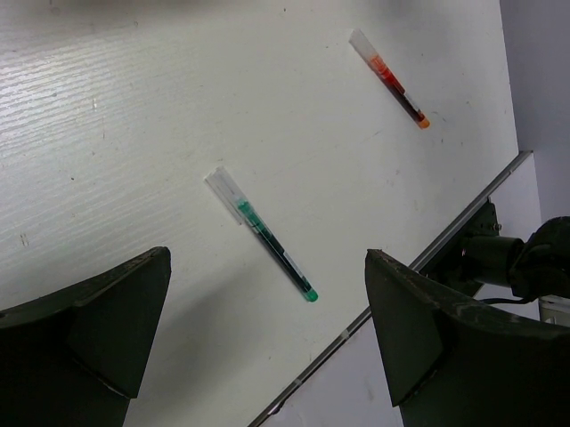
Gripper needs to go left or right to reach the green-ended marker at (218, 180)? -> Left.
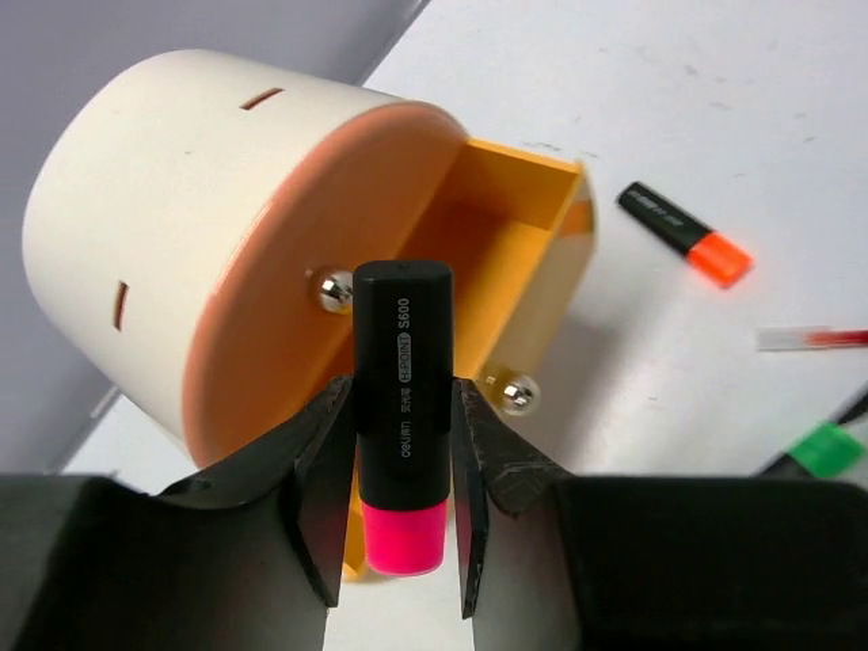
Gripper needs to go left or right to reach the orange-ended marker at (707, 250)? -> Right.
